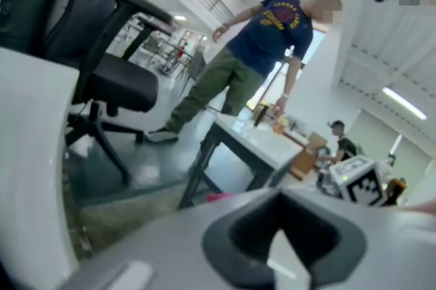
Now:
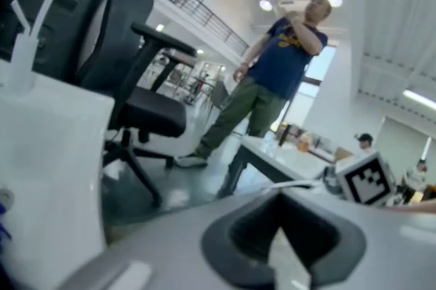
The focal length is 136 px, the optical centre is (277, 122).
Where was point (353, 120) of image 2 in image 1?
[331, 108]
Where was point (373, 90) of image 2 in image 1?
[353, 81]
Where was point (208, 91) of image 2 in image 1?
[186, 62]
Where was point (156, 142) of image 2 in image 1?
[125, 116]
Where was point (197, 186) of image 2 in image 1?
[167, 162]
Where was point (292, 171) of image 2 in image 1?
[264, 154]
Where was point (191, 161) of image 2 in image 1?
[162, 136]
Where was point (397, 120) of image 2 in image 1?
[372, 114]
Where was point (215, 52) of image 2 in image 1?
[198, 20]
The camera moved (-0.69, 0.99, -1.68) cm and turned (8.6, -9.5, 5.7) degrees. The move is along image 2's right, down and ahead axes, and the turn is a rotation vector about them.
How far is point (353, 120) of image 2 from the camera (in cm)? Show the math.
Same point in image 1: (331, 108)
Lens distortion: too large to triangulate
Estimated depth ≈ 368.0 cm
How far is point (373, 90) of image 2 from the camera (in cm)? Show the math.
Same point in image 1: (353, 81)
Lens distortion: too large to triangulate
Estimated depth ≈ 332.2 cm
